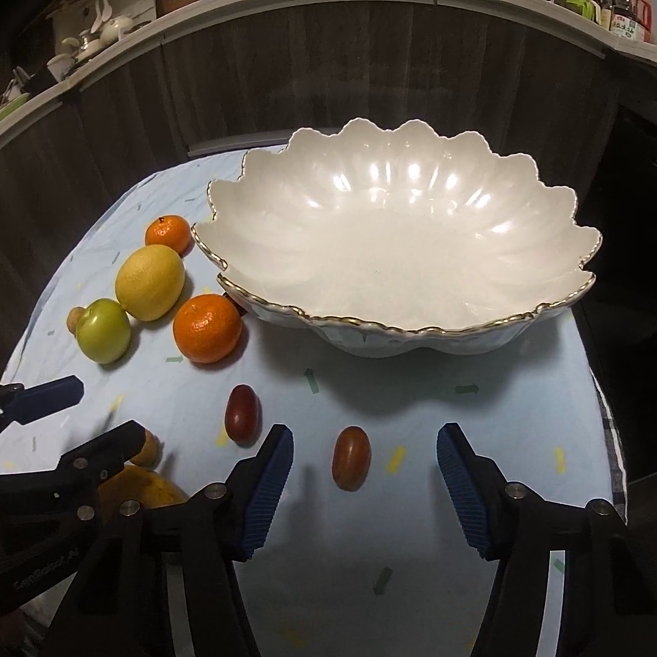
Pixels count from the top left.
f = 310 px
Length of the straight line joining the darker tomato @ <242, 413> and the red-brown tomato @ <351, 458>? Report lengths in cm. Straight line: 6.2 cm.
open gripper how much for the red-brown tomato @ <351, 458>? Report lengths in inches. Around 0.7 in across.
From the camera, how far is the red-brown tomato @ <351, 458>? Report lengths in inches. It's about 5.6 in away.
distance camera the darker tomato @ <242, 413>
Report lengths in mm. Approximately 155 mm.
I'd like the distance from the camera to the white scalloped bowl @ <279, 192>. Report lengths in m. About 0.250 m from the camera.
